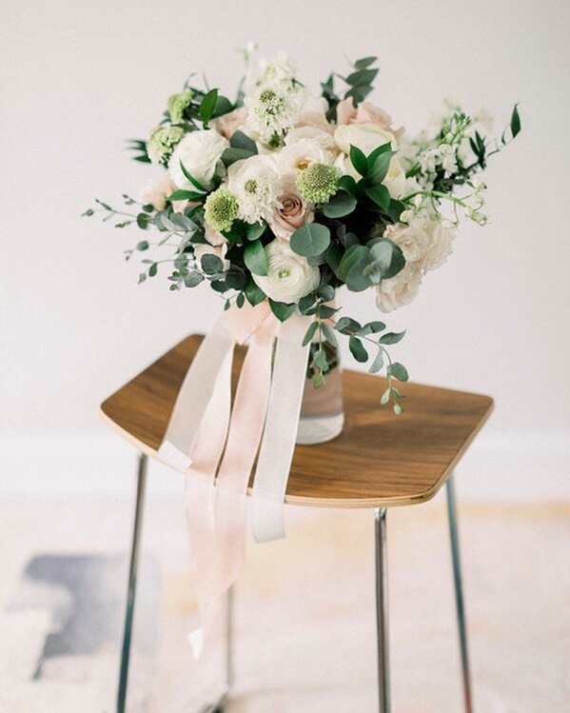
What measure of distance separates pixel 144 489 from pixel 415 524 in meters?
0.88

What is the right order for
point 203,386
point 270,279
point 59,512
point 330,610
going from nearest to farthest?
1. point 270,279
2. point 203,386
3. point 330,610
4. point 59,512

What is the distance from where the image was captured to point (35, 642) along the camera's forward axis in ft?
5.25

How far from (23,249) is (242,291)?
1103 millimetres

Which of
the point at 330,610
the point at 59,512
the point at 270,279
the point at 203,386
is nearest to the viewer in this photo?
the point at 270,279

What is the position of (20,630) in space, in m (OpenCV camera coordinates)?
(-0.49, 0.51, 1.63)

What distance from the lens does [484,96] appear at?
1768 mm

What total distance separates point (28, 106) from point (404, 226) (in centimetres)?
120

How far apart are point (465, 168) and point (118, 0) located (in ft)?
3.40

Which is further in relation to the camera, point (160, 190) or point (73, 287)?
point (73, 287)

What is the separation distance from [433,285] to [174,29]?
0.75 m

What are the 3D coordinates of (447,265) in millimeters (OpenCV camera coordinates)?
(350, -197, 1893)

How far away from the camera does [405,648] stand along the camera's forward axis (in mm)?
1608

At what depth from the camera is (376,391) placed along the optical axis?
4.15ft

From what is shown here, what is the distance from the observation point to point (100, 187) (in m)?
1.86

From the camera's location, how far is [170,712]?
146cm

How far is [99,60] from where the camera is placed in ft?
5.87

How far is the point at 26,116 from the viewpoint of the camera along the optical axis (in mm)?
1831

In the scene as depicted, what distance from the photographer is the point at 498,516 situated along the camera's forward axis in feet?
6.57

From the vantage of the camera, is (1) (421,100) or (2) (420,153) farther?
(1) (421,100)

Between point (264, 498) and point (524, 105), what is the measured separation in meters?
1.14

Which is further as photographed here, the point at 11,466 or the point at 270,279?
the point at 11,466

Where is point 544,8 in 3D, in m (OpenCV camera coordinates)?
(0.51, -0.69, 1.73)
